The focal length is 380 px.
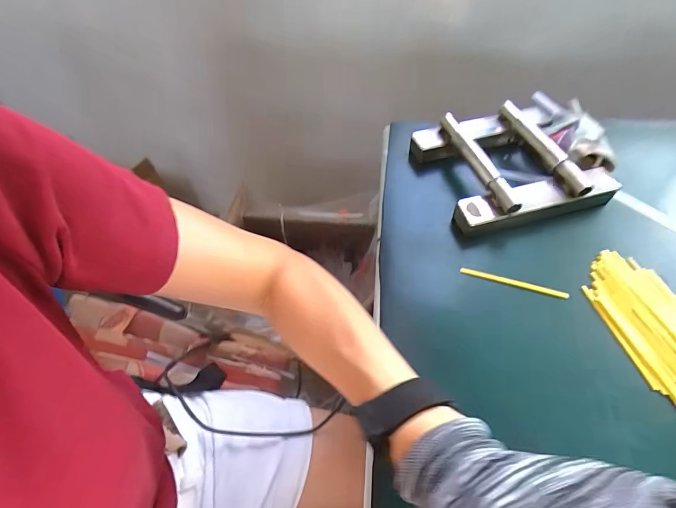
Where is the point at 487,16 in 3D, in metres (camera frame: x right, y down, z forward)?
(0.361, -0.574, 0.909)

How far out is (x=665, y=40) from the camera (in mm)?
984

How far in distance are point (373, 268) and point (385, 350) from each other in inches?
22.18

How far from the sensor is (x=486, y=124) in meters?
0.53

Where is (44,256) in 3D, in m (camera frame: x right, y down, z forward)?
(-0.143, 0.001, 0.184)

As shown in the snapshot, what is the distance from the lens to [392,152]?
544mm

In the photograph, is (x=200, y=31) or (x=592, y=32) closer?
(x=592, y=32)

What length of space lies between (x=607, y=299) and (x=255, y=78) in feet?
4.31

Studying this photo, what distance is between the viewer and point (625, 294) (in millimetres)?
389

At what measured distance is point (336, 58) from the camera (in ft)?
3.76

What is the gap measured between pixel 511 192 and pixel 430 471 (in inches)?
13.78

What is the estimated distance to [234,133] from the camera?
1691 mm

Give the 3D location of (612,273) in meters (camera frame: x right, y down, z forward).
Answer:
(0.294, 0.021, 0.403)

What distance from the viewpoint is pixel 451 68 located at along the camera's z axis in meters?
1.12

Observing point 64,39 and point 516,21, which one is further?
point 64,39

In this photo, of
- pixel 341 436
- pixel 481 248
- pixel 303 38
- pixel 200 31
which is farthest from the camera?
pixel 200 31

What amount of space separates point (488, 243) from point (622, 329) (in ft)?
0.49

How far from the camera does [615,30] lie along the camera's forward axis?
100.5cm

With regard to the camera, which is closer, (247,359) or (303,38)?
(247,359)

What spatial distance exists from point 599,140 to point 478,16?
58.1 centimetres

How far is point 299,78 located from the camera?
1.30 m

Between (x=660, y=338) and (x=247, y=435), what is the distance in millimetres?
453

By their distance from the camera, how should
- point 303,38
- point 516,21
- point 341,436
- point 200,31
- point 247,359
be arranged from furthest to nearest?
point 200,31 → point 303,38 → point 516,21 → point 247,359 → point 341,436
